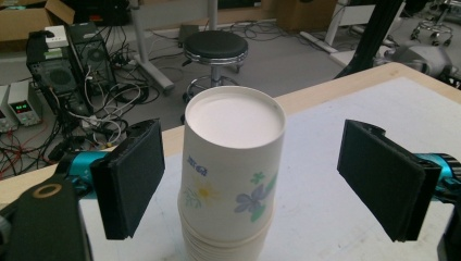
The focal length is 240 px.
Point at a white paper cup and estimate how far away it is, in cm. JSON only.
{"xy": [234, 131], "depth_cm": 11.5}
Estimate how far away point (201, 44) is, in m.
1.121
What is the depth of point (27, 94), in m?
1.193
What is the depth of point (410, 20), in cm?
309.4
